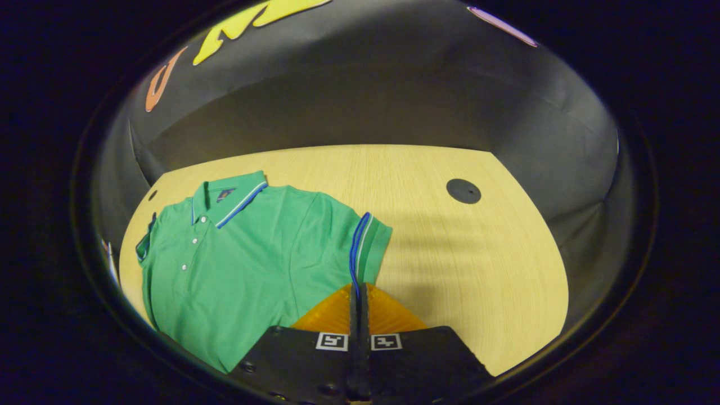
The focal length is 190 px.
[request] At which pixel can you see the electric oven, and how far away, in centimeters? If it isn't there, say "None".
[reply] None
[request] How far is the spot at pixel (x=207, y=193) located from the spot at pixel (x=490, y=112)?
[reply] 55 cm
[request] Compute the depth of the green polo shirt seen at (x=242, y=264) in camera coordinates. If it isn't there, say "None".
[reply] 16 cm
